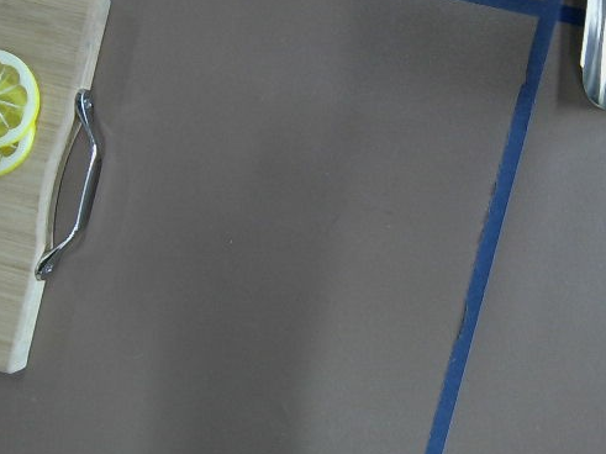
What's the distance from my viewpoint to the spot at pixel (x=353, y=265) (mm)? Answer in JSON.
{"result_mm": 348}
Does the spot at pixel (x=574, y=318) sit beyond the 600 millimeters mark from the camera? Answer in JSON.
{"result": false}
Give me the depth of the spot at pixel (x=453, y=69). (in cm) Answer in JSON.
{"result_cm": 34.3}
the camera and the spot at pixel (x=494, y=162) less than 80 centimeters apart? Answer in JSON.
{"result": true}
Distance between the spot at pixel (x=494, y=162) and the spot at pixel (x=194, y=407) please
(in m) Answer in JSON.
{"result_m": 0.238}
